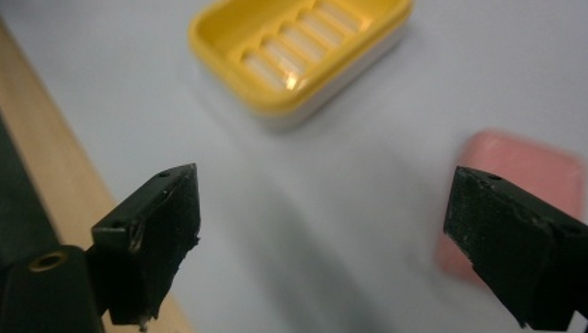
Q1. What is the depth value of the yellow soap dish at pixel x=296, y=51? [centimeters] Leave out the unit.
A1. 21

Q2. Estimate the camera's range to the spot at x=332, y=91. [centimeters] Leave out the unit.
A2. 19

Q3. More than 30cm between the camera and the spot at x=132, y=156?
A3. no

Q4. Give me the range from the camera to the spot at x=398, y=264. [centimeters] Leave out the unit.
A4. 17

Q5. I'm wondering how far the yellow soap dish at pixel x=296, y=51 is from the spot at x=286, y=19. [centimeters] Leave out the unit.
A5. 3

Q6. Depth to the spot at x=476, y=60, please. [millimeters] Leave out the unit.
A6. 212

